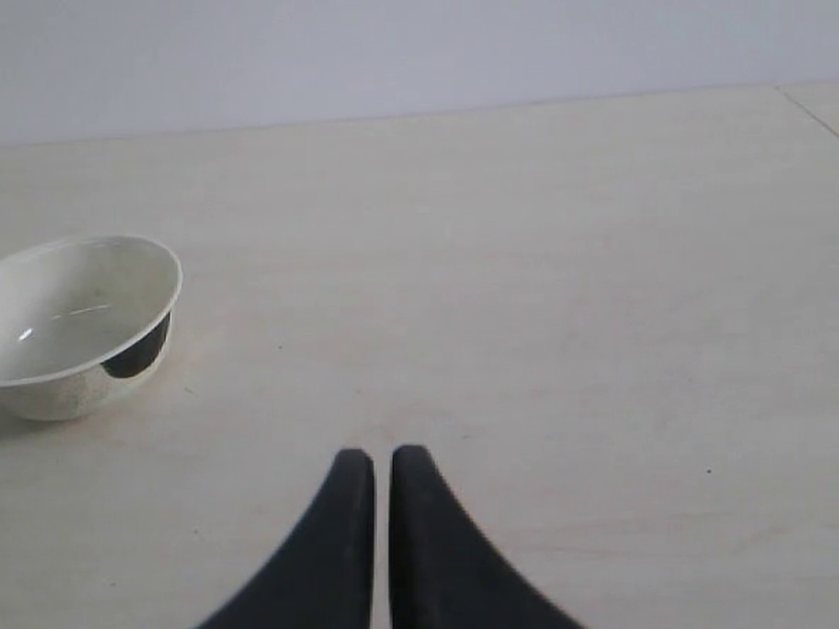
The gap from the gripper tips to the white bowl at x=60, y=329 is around three hundred forty-eight millimetres.
